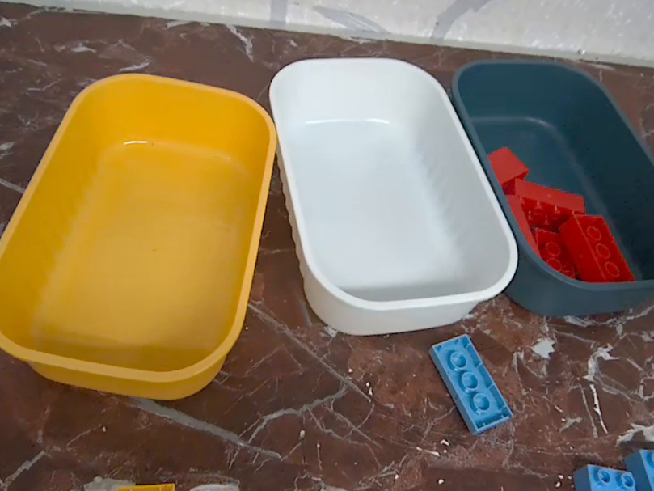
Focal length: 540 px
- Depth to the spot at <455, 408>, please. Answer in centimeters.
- Close to 40.9 cm.
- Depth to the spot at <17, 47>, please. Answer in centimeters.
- Close to 53.2 cm.
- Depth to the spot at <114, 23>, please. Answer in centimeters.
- Close to 57.9 cm.
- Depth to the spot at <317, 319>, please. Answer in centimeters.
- Close to 42.7 cm.
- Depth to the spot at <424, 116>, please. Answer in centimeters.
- Close to 52.4 cm.
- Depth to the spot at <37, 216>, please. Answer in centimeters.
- Close to 37.2 cm.
